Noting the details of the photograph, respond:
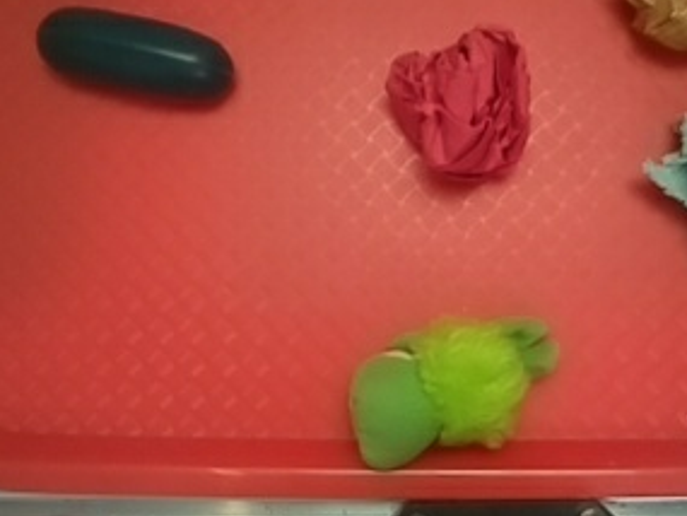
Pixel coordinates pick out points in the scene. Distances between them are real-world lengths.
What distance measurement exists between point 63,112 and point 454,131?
0.475 ft

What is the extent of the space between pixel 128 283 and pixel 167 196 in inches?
1.35

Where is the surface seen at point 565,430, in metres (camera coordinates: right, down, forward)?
(0.078, 0.061, 0.274)

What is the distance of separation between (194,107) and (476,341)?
13.6cm

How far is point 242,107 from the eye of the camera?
0.984 feet

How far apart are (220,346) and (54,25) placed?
0.128 meters

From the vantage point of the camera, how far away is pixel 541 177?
28.6cm

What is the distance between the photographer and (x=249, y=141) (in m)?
0.299

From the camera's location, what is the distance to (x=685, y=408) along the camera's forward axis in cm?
27.1

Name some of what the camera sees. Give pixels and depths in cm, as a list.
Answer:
- crumpled red cloth [461,104]: 27.3 cm
- plastic pickle [136,59]: 28.9 cm
- red tray [191,329]: 29.3 cm
- fuzzy light-green plush toy [447,389]: 25.1 cm

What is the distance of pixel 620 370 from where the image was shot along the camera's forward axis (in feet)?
0.903

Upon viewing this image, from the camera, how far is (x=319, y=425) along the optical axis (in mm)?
284

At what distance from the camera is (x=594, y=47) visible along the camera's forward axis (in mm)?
290

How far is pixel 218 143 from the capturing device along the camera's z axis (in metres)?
0.299

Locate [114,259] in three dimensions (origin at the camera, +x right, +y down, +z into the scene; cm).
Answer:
(-8.3, 0.0, 29.8)
